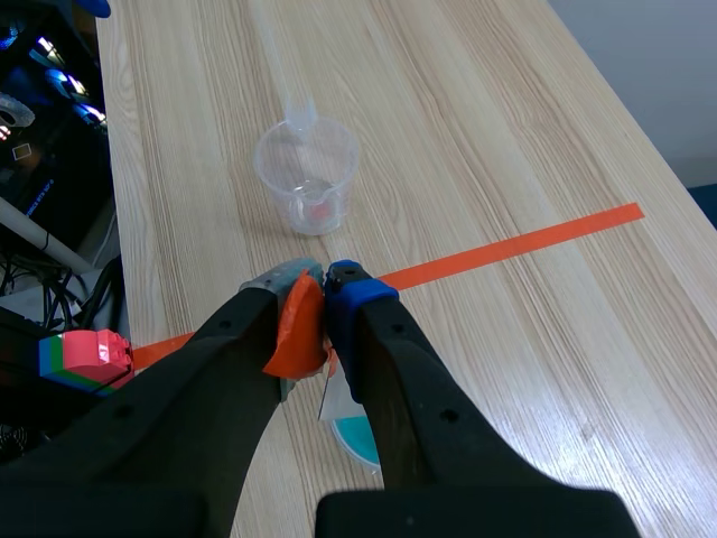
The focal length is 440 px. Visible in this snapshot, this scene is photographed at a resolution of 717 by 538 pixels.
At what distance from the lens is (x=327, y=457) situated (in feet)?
1.219

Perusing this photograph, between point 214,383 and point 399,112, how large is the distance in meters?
0.492

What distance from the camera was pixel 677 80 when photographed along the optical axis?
0.896 meters

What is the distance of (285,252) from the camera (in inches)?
17.61

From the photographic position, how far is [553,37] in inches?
22.57

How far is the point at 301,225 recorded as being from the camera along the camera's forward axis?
1.419 feet

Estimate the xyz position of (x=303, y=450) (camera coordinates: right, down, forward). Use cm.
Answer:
(-5.4, 15.7, 37.4)

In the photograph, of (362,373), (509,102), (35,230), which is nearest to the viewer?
(362,373)

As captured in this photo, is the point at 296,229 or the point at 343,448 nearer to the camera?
the point at 343,448

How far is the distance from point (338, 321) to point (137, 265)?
1.307ft

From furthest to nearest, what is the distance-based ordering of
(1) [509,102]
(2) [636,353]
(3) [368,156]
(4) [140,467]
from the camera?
(1) [509,102]
(3) [368,156]
(2) [636,353]
(4) [140,467]

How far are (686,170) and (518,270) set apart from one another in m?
0.941

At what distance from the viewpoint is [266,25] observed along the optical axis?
0.579 metres

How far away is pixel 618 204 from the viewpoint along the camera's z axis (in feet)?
1.558

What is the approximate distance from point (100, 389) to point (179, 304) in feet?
0.352

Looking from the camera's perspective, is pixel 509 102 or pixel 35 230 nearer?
pixel 509 102

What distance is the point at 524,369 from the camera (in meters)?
0.404

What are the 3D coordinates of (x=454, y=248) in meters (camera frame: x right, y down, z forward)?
(0.091, -0.019, 0.452)

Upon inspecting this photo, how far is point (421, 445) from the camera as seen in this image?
0.061 m

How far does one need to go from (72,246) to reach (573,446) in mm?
1304

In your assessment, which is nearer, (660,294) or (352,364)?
(352,364)

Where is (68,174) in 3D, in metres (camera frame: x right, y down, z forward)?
(-0.781, -0.243, 1.140)

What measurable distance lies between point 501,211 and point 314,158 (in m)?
0.212
